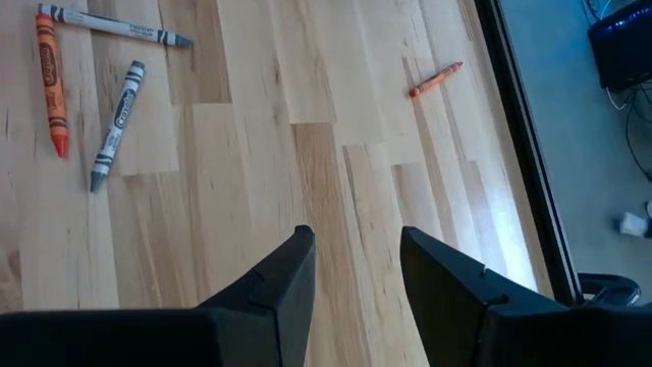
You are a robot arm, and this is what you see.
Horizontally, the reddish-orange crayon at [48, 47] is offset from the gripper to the left.
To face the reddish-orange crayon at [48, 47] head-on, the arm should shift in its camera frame up.
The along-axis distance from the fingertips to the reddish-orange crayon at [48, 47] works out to 4.9 inches.
